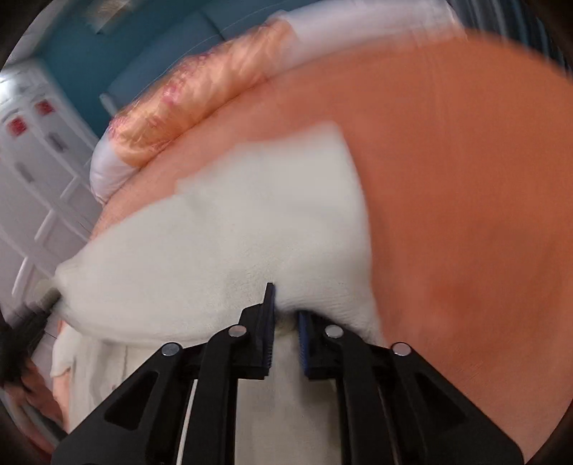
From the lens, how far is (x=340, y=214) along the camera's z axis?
0.428 feet

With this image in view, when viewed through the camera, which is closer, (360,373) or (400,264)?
(360,373)

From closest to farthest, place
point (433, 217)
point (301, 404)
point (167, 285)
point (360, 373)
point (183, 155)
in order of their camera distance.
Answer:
point (360, 373), point (301, 404), point (433, 217), point (167, 285), point (183, 155)

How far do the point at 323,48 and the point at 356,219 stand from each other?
57.1 centimetres

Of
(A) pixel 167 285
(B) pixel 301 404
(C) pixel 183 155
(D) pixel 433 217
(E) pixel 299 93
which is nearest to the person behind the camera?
(B) pixel 301 404

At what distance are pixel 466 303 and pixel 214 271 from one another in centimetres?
16.0

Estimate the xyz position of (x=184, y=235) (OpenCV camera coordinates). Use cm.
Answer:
(-9.7, 0.2, 19.7)

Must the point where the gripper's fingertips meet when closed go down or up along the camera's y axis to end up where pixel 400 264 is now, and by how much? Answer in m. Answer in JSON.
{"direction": "up", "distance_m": 0.021}

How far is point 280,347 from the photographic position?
0.102 meters

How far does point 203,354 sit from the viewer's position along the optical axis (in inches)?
2.74

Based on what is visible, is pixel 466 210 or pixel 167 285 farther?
pixel 167 285

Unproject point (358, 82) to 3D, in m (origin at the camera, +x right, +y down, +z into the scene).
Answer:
(0.101, -0.210, 0.242)

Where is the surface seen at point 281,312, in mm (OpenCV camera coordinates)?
(-2, 38, 102)

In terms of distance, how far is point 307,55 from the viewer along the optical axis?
1.444 ft

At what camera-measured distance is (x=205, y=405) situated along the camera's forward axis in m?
0.042

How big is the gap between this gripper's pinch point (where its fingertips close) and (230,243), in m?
0.062

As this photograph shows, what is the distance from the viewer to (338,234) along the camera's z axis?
12.2 cm

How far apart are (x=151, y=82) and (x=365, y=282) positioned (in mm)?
1696

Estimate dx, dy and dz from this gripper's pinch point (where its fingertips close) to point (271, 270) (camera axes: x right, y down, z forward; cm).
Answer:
(-1.0, -1.4, 0.2)

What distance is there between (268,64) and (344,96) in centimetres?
37.3

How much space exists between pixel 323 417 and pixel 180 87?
2.433 feet

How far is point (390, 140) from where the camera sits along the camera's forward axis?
0.149 metres

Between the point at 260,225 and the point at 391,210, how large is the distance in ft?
0.292

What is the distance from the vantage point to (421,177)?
0.118 meters

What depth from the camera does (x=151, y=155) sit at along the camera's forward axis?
0.647m

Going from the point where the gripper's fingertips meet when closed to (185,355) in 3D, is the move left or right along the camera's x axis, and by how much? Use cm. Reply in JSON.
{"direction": "left", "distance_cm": 3.9}

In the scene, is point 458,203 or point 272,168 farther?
point 272,168
